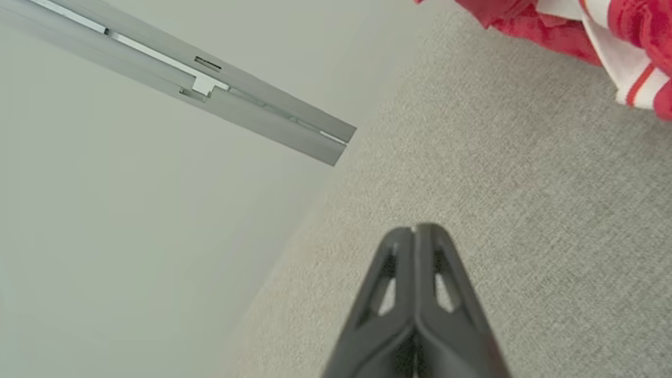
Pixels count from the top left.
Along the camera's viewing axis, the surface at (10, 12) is 68.8 cm out.
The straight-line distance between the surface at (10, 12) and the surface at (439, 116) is 59.3 cm.
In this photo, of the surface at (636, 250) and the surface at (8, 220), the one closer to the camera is the surface at (636, 250).
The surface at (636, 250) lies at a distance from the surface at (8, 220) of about 85.1 cm.
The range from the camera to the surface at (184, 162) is 84.5 cm.
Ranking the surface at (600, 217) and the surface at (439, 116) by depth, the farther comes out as the surface at (439, 116).
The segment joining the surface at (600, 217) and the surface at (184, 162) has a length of 72.7 cm.
